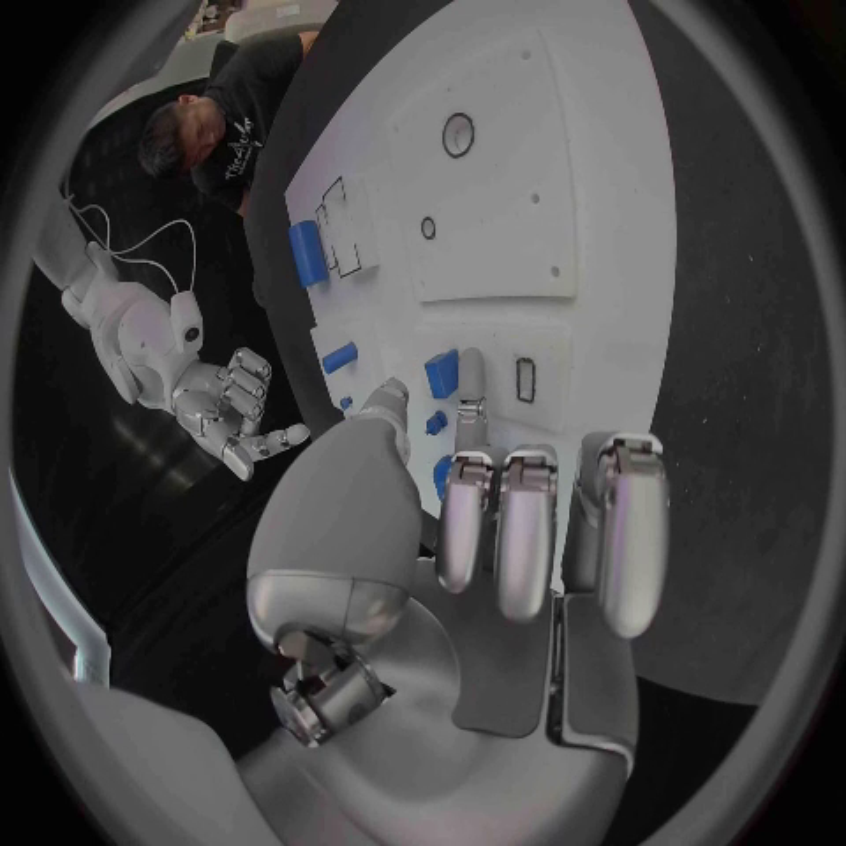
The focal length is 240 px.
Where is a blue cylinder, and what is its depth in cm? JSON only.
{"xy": [307, 245], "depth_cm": 21.7}
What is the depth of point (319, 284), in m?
0.28
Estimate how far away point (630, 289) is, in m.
0.08
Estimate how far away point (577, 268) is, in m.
0.10
